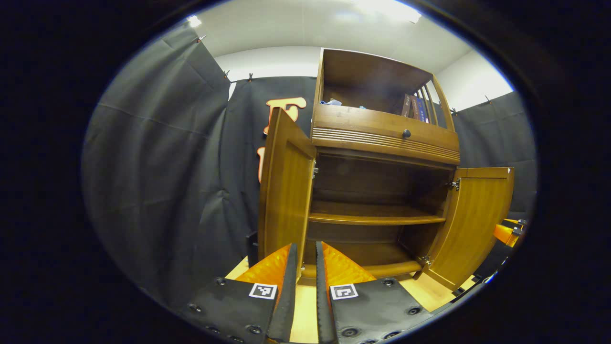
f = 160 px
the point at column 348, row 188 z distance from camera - 28.9 inches
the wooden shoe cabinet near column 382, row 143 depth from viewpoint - 15.7 inches
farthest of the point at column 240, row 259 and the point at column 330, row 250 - the point at column 240, row 259
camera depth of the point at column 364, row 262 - 21.9 inches
